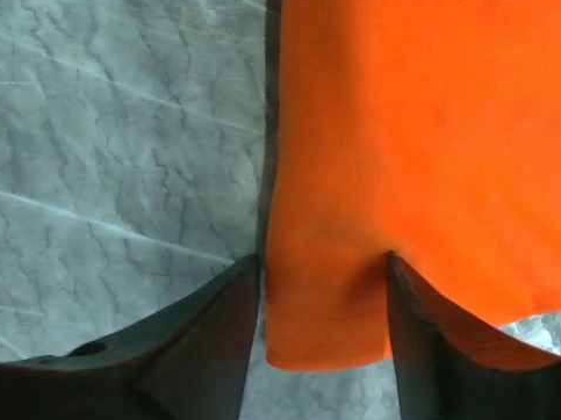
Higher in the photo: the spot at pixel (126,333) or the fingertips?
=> the fingertips
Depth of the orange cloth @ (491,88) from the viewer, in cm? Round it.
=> 14 centimeters
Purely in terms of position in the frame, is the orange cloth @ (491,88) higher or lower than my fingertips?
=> higher
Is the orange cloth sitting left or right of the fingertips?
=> right
